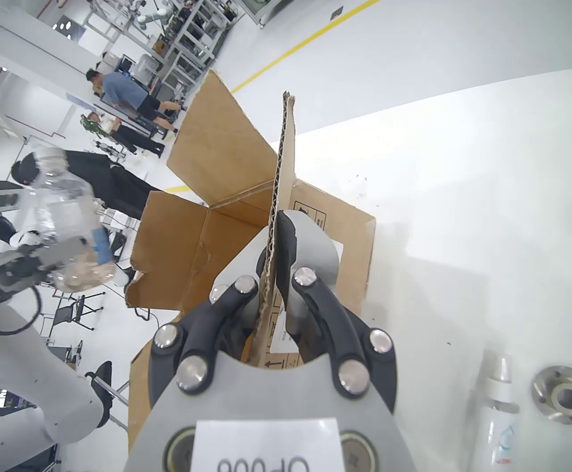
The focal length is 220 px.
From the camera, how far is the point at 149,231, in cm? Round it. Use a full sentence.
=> The distance between the lens and the point at 149,231 is 41 cm.
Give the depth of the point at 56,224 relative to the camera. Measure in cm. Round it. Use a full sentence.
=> The z-distance from the camera to the point at 56,224 is 24 cm.
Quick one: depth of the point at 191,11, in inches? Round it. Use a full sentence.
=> The point at 191,11 sits 152 in from the camera.
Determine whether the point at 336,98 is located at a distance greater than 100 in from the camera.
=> No
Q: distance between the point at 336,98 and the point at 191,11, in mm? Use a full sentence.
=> The vector from the point at 336,98 to the point at 191,11 has a length of 4625 mm.
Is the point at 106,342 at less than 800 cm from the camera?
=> Yes
